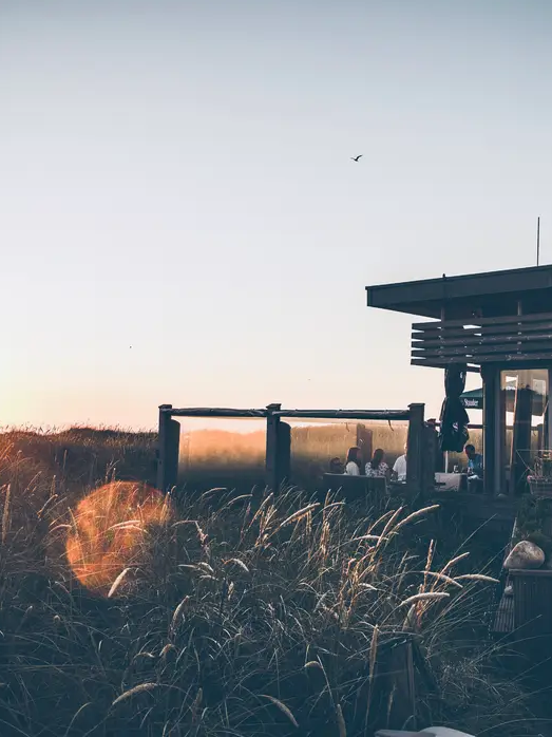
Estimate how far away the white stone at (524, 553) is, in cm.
683.6
